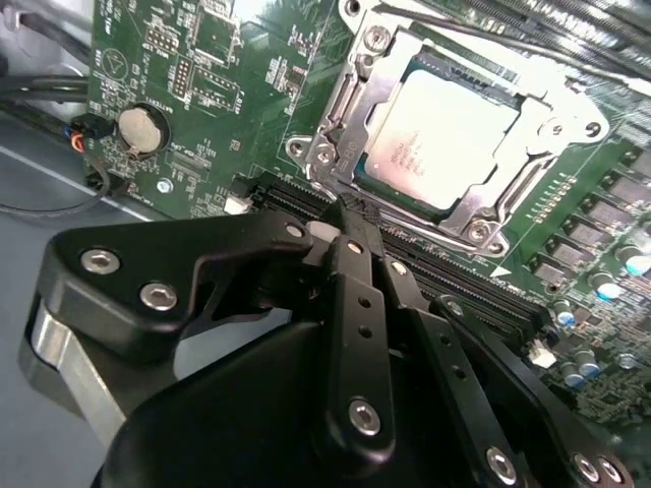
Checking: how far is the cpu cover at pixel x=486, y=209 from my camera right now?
16.0 centimetres.
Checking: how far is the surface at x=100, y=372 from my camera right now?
6.3 centimetres.
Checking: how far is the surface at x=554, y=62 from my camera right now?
13.2 centimetres.
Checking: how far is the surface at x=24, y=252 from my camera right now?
15.7 centimetres.
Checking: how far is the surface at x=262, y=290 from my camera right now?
10.6 centimetres.
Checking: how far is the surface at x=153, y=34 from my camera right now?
15.9 centimetres.
